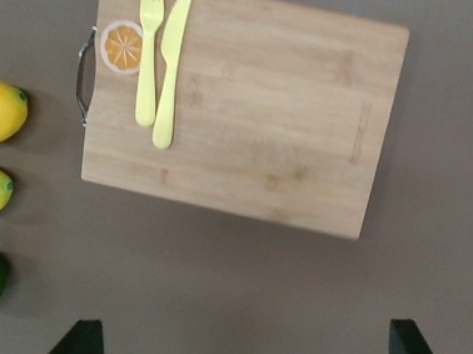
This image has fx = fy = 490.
Query: Does the orange at pixel <122, 35> appear on the left or right relative to the tool tip?
Result: left
Query: In the direction the gripper is pointing, how far off is the orange at pixel <122, 35>, in m? A rough figure will do.
Result: 0.36
Query: Does the hand have to go higher or lower in its camera image to point at the orange at pixel <122, 35>?
Result: up
